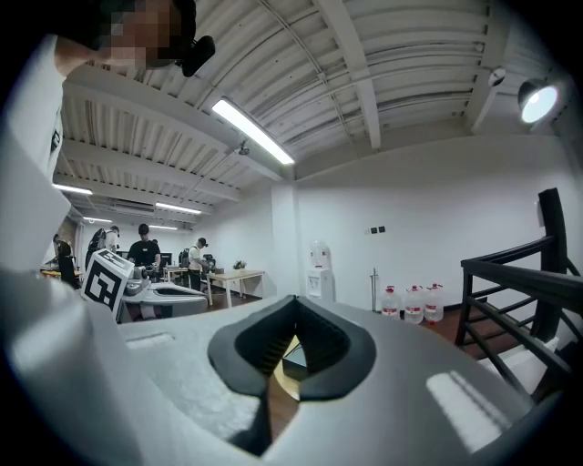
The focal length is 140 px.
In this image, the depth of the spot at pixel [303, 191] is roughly 2.471 m.
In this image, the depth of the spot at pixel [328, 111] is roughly 1.428 m.
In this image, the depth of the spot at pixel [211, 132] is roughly 1.296 m.
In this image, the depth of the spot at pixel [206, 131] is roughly 1.237 m.
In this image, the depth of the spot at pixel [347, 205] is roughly 2.059 m.
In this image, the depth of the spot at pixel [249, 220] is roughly 3.183 m.
